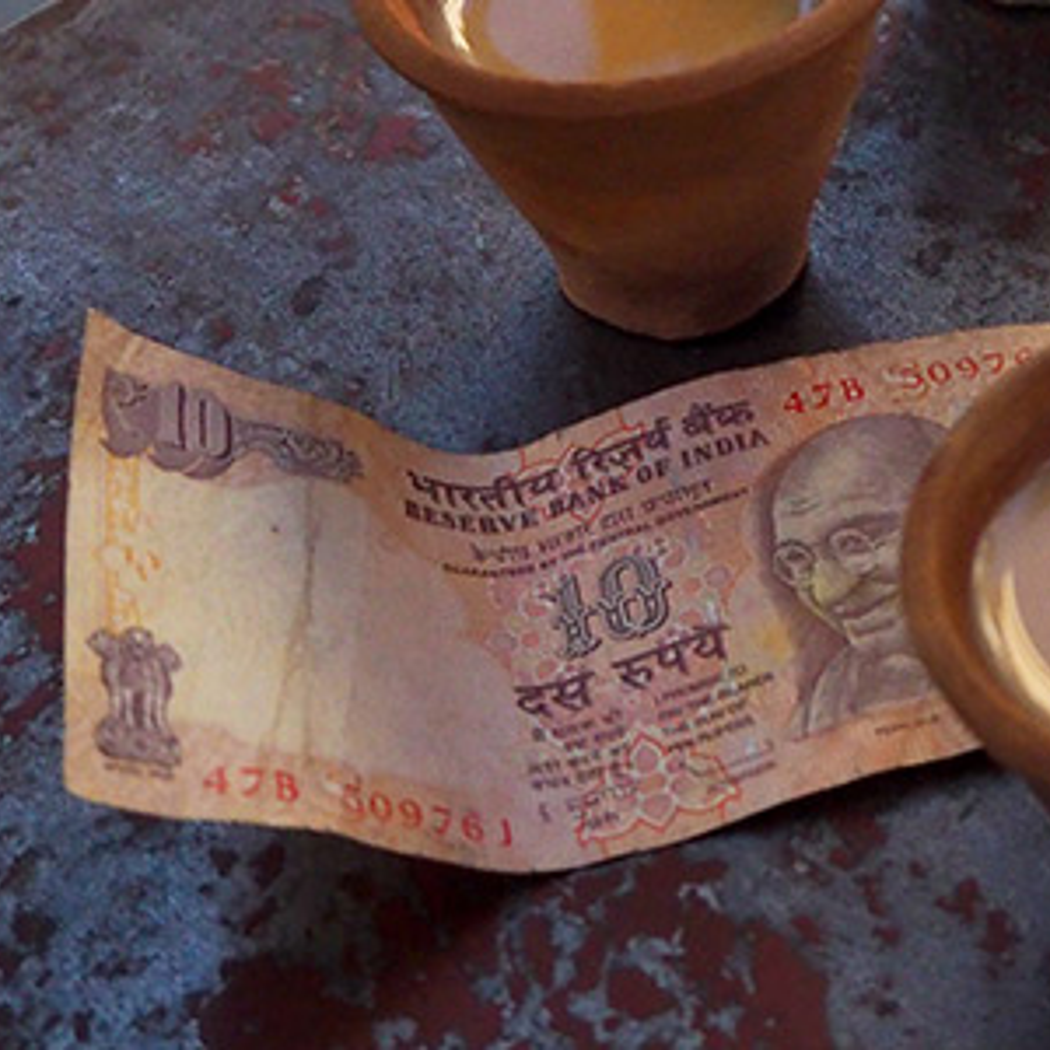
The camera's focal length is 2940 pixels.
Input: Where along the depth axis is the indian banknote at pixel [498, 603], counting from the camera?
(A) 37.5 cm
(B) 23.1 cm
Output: (A) 37.5 cm
